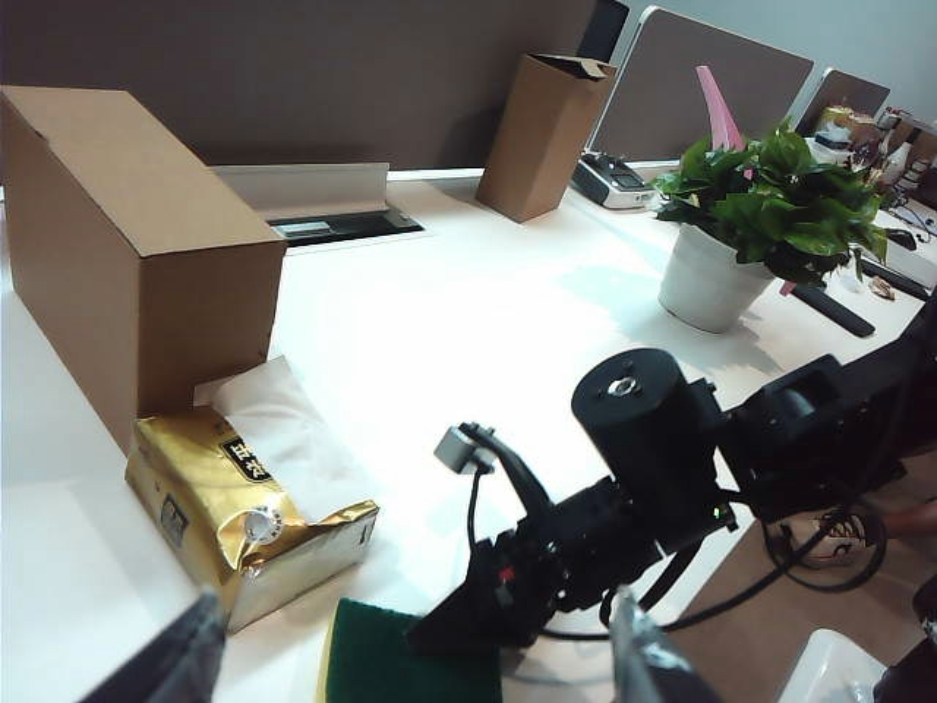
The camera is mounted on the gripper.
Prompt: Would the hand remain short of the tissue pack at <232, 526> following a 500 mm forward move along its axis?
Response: No

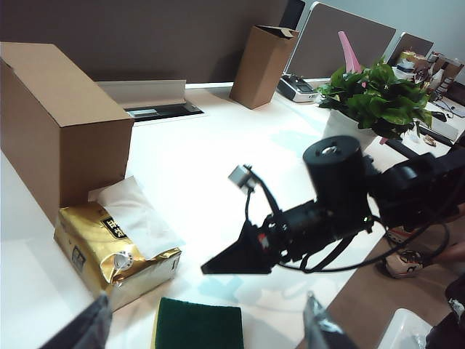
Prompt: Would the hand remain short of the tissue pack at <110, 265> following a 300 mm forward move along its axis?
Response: No

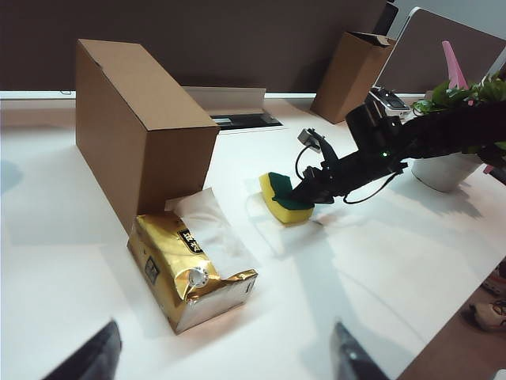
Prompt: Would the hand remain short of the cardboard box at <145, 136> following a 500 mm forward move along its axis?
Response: No

